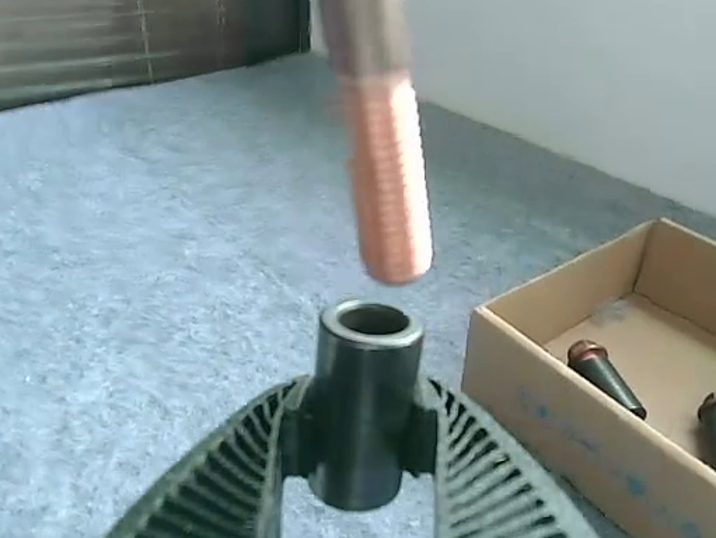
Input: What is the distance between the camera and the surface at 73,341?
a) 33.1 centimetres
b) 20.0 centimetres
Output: a
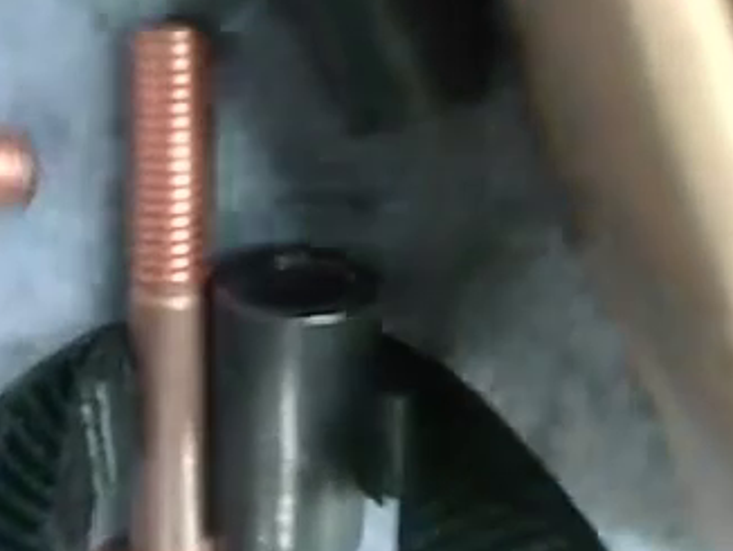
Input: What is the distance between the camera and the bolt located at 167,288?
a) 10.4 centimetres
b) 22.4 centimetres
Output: a
